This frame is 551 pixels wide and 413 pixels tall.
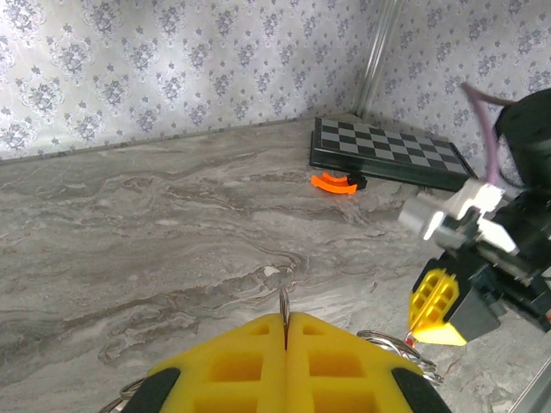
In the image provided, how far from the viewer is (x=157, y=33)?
634mm

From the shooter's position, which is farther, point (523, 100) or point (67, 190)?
point (67, 190)

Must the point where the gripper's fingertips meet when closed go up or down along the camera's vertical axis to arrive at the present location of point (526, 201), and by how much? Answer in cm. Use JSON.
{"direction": "up", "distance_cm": 3.9}

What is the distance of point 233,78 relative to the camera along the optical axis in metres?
0.779

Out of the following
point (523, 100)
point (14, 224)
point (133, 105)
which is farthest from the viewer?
point (133, 105)

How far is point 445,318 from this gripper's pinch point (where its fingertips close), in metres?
0.230

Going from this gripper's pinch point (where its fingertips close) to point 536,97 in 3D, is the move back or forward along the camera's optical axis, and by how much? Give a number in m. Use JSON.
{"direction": "forward", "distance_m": 0.156}

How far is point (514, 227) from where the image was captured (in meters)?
0.271

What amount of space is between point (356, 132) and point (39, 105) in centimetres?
64.6

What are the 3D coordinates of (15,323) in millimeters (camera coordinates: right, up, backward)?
(-283, -125, -358)

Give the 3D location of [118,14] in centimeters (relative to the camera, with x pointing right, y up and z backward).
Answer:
(-28.1, 33.7, -58.2)

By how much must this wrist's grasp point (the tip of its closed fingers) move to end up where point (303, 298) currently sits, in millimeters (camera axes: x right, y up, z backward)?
(30, -84, -351)

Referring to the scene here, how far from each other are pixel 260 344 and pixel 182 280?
1.282 ft

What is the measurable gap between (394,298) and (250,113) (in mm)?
586

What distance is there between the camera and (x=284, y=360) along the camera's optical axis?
0.066 m

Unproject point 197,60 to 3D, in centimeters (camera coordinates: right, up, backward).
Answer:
(-17.3, 30.9, -70.8)

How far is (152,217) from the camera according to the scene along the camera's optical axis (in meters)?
0.525

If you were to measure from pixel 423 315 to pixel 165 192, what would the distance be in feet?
1.469

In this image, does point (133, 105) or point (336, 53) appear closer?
point (133, 105)

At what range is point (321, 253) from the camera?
51.7 centimetres

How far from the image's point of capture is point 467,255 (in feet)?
0.914

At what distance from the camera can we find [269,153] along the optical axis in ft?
2.445

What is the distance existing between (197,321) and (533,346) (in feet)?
1.414

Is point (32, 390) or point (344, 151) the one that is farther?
point (344, 151)

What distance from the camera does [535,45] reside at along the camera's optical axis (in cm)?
69.7

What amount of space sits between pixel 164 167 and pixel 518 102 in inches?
21.99

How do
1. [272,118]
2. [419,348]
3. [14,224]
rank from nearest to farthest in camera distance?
[419,348], [14,224], [272,118]
